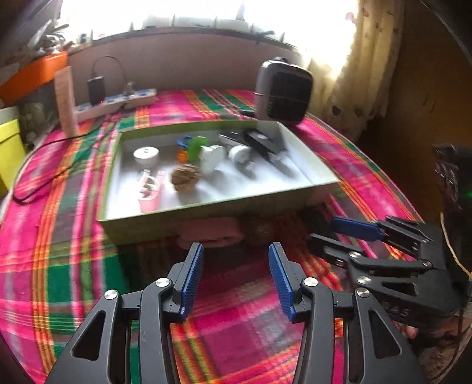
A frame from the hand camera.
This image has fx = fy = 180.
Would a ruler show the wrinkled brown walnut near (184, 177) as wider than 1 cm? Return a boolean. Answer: true
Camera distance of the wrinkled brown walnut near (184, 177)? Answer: roughly 6.4 in
